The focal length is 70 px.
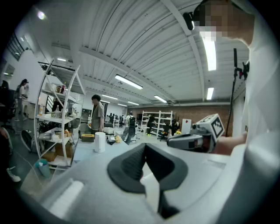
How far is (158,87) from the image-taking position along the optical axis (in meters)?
3.106

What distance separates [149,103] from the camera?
18.264 ft

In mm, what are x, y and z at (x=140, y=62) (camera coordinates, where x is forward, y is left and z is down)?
(1763, 98, -1521)

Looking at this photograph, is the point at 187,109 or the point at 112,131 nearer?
the point at 112,131

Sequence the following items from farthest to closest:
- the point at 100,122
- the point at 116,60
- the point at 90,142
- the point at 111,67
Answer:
1. the point at 111,67
2. the point at 116,60
3. the point at 100,122
4. the point at 90,142

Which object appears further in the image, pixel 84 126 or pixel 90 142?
pixel 84 126

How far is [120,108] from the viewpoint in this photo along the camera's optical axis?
6.201 metres

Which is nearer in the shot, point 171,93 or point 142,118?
point 171,93

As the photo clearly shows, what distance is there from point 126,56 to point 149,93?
108.62 inches

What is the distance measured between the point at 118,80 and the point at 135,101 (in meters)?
2.916

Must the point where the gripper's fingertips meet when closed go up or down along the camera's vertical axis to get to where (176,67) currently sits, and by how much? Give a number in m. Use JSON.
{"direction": "up", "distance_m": 1.425}

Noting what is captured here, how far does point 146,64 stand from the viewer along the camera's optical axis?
1810 millimetres

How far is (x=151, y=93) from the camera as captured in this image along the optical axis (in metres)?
4.119

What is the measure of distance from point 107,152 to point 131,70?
94.66 inches

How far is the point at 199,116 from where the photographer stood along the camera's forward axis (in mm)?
3403

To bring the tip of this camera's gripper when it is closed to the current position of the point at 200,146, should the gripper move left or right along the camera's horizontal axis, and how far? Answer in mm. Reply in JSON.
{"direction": "right", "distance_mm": 154}

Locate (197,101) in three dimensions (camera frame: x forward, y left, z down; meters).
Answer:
(3.605, -3.557, -0.671)

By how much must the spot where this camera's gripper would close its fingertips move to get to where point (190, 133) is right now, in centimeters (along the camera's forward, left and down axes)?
(9.3, -16.4, 2.6)

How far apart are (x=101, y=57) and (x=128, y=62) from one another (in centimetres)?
84.5

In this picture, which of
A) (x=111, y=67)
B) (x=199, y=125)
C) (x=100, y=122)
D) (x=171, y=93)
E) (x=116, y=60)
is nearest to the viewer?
(x=199, y=125)

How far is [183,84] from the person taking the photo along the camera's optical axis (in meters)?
2.472

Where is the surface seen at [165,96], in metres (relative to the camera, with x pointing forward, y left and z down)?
(3.658, -1.283, -0.869)

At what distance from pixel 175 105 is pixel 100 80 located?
500.9 cm

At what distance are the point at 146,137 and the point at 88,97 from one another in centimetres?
589.1

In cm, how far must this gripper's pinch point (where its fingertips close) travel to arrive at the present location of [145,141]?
370.8

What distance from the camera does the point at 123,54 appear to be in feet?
4.772

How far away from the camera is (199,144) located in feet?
0.461
